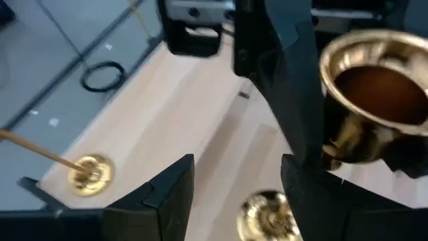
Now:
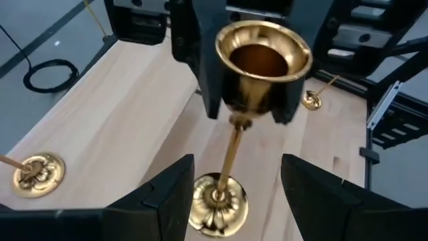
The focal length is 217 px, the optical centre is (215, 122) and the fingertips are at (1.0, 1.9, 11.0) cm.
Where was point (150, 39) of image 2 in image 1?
[204, 51]
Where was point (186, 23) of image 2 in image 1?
[253, 34]
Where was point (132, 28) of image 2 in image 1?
[186, 40]
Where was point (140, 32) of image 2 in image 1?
[194, 44]
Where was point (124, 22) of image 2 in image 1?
[179, 35]
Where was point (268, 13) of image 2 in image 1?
[355, 13]
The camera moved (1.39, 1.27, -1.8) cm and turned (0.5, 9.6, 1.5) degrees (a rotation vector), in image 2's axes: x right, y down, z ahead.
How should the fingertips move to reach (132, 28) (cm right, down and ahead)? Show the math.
Match in image 1: (186, 40)
Lens distortion: small, but the parallax is too slight for a reliable depth
Depth ≈ 15.4 cm
Right of the camera = (x - centre x) · depth / focal length = (132 - 215) · 15.4 / 217 = -5.9 cm
Down from the camera = (y - centre y) · depth / focal length = (28 - 122) · 15.4 / 217 = -6.7 cm
From the fingertips = (right, down, depth) - fingertips = (-5.9, -6.7, 15.4) - (1.0, 1.9, 11.0) = (-6.9, -8.6, 4.4) cm
Would the fingertips close on that exact spot? no
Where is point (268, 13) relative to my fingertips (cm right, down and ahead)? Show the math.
Match in image 1: (355, 13)
Lens distortion: small
Corrected for the turn = (355, 13) rotated by (-0.5, -9.6, -1.5) degrees = (305, 22)
Parallax in x = 305 - 268 = 37 px
Pixels from centre = 305 - 215 = 90 px
Depth = (focal length · move right - pixels from centre · move ahead) / parallax = (217 · 1.39 - 90 · (-1.8)) / 37 = (301.63 - (-162)) / 37 = 463.63 / 37 = 12.5 cm
Right of the camera = (x - centre x) · depth / focal length = (268 - 215) · 12.5 / 217 = 3.1 cm
Down from the camera = (y - centre y) · depth / focal length = (13 - 122) · 12.5 / 217 = -6.3 cm
From the fingertips = (right, down, depth) - fingertips = (3.1, -6.3, 12.5) - (1.0, 1.9, 11.0) = (2.1, -8.2, 1.5) cm
Would the fingertips close on that exact spot? no
